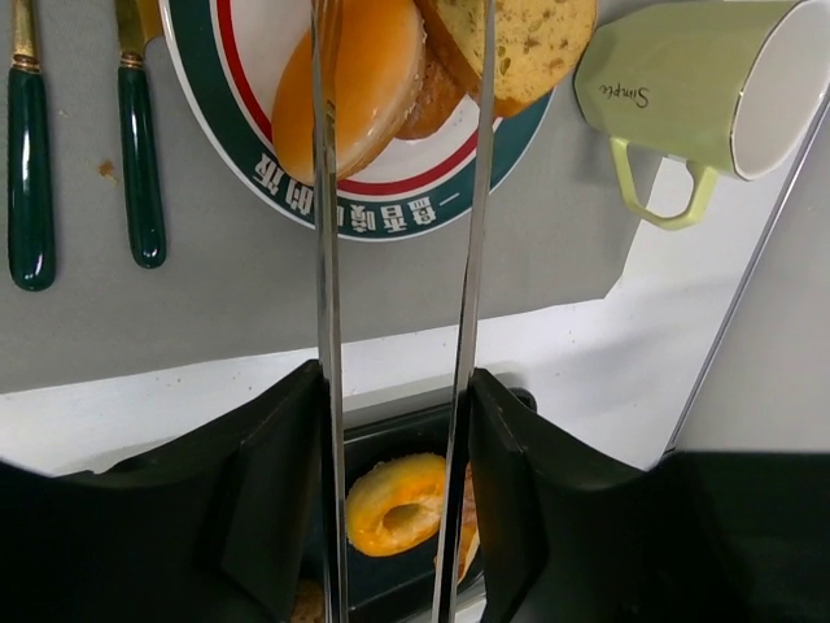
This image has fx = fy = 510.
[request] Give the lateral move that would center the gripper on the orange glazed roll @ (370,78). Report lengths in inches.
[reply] Left by 0.5 inches
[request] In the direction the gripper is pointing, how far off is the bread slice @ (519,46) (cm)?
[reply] Roughly 11.3 centimetres
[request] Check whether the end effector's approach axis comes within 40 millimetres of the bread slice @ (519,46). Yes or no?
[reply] No
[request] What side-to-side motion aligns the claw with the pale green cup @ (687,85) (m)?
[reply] Right by 0.138 metres
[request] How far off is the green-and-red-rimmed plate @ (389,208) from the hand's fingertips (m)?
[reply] Roughly 0.138 metres
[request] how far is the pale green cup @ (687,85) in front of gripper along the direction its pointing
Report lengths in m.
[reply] Roughly 0.162 metres
